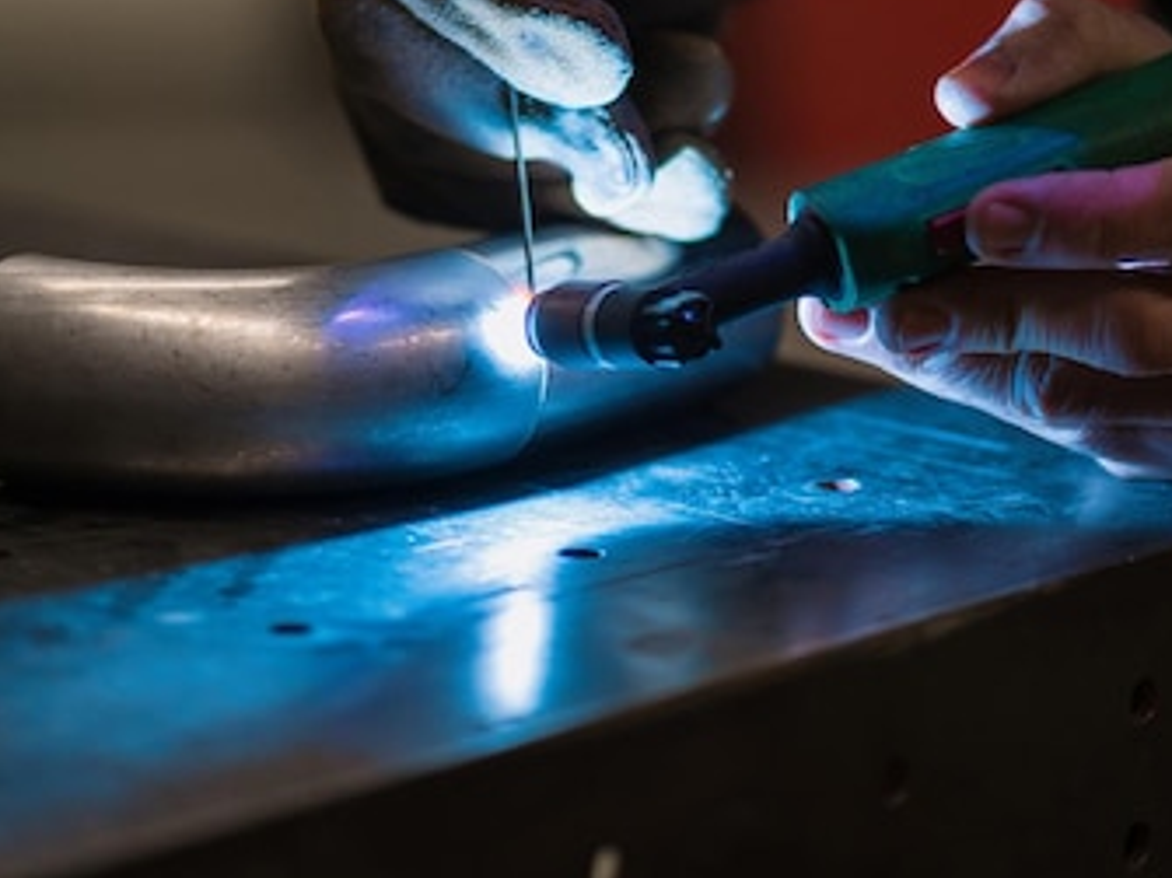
Which is closer to where the photo was taken from, the surface at (463, 187) or the torch nozzle at pixel (680, 302)? The torch nozzle at pixel (680, 302) is closer to the camera.
depth of the welding torch at pixel (956, 166) The depth is 803mm.
Estimate the distance between the camera and the surface at (134, 309). That's 811mm.
What is the depth value of the surface at (481, 61)? Close to 871mm.
How far is the surface at (995, 288) from me, looking through this camera? It's roughly 808mm from the lens.
